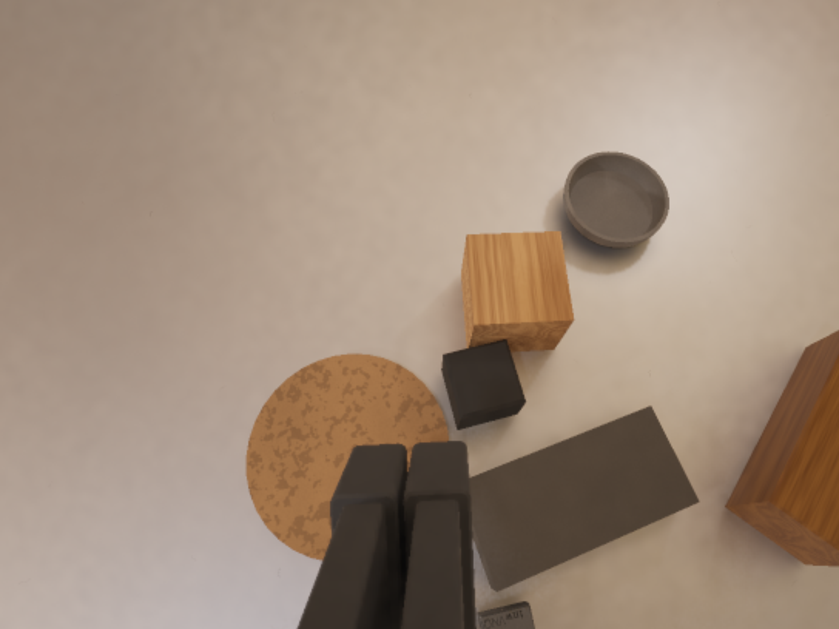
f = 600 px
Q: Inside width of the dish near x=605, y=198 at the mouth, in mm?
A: 52
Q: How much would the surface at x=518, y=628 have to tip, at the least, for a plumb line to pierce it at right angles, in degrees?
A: 0
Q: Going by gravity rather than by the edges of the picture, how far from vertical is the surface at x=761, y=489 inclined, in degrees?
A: 0
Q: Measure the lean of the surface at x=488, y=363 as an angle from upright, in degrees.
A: 90
